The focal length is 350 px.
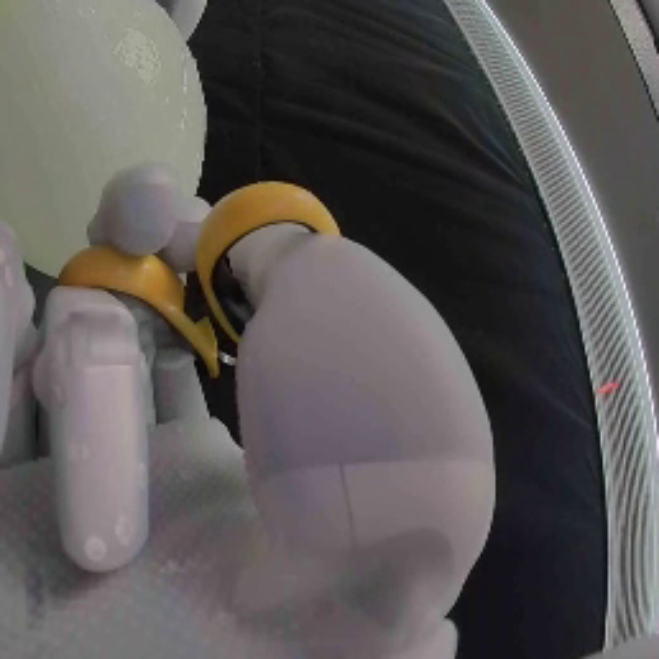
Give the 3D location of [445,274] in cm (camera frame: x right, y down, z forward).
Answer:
(36.8, -12.5, 108.3)

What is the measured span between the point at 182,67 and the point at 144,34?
3.1 cm

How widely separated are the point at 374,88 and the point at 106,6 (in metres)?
1.30

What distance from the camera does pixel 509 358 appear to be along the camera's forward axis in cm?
111.8

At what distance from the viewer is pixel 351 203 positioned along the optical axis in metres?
0.99

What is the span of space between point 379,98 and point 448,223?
0.45 meters

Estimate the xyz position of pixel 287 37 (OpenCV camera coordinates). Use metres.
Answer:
(-0.106, -0.872, 1.104)

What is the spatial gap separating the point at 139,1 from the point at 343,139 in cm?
99.9

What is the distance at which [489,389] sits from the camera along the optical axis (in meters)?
1.04

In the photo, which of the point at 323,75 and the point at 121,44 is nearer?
the point at 121,44

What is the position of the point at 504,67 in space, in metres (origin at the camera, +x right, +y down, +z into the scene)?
(1.052, -1.059, 1.625)

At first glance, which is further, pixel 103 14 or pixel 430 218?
pixel 430 218

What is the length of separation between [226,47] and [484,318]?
3.641 feet

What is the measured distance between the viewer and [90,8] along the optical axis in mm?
100

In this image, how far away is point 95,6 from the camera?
0.334ft

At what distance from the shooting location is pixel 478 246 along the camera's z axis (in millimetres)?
1201

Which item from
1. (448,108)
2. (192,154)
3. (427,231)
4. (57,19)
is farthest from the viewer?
(448,108)

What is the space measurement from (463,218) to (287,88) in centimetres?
71.4

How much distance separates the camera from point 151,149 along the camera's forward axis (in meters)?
0.14

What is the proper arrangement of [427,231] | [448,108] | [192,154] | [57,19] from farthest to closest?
[448,108]
[427,231]
[192,154]
[57,19]

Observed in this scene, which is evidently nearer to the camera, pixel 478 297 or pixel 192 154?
pixel 192 154

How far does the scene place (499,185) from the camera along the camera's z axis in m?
1.39

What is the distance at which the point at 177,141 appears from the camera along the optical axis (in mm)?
156
